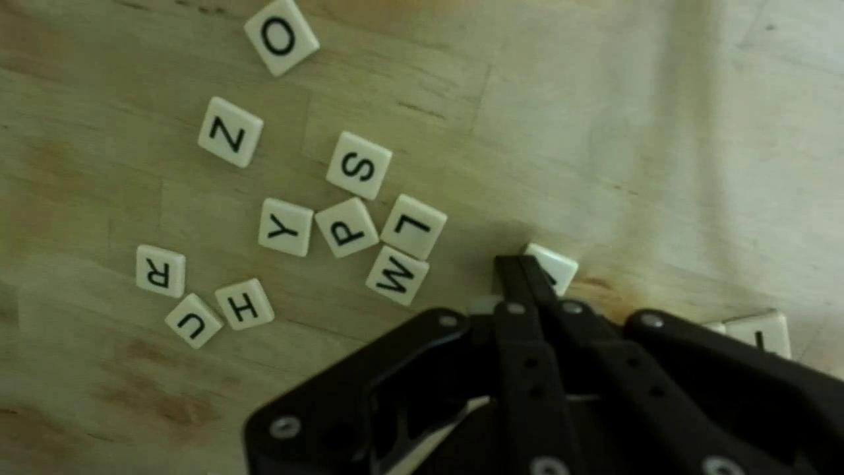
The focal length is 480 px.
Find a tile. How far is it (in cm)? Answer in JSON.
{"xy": [229, 134], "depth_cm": 16.9}
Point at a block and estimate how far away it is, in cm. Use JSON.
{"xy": [359, 165], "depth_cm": 16.6}
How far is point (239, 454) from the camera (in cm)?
7.7
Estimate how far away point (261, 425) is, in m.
0.086
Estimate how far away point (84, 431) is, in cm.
23.7
